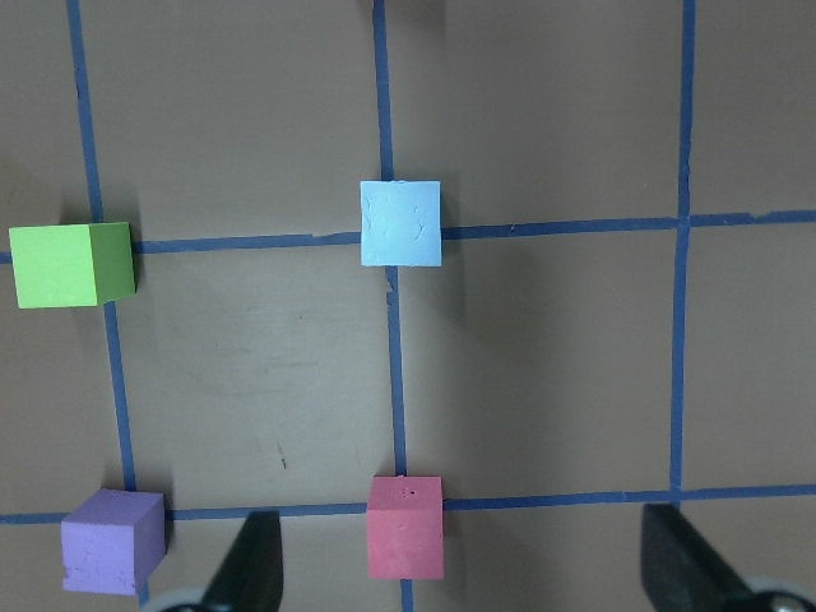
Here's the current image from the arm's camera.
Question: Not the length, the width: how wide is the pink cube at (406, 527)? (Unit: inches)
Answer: The pink cube at (406, 527) measures 2.4in across.

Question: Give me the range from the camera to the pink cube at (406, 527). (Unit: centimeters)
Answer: From the viewpoint of this photo, the pink cube at (406, 527) is 47.7cm away.

